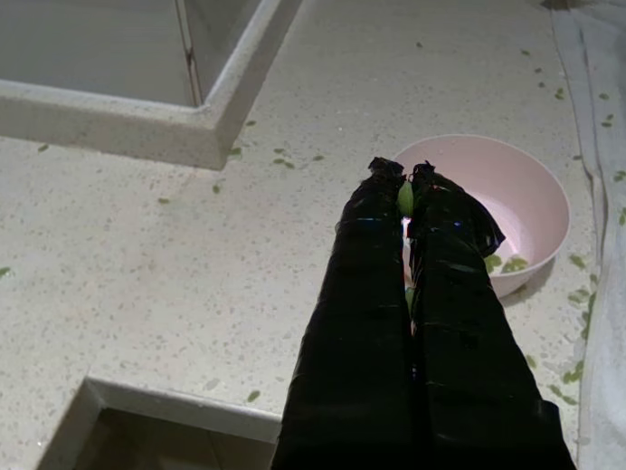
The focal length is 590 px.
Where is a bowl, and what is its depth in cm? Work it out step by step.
Pixel: (505, 177)
Edges: (450, 135), (546, 263)
Size in the image = √((546 − 450)² + (263 − 135)²) = 160 px
Physical size ≈ 10.4 cm
Depth = focal length × physical size / size in the image = 590 × 10.4 / 160 = 38.4 cm
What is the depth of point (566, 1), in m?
0.609
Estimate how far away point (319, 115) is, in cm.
47.6
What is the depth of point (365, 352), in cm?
8.8
